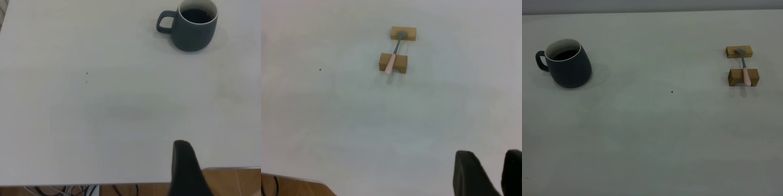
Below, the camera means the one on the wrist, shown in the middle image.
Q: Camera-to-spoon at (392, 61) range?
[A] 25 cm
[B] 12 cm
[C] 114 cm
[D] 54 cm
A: D
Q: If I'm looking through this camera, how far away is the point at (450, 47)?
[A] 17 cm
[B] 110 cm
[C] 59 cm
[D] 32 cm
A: C
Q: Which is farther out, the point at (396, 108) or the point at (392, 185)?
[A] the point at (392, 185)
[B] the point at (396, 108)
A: B
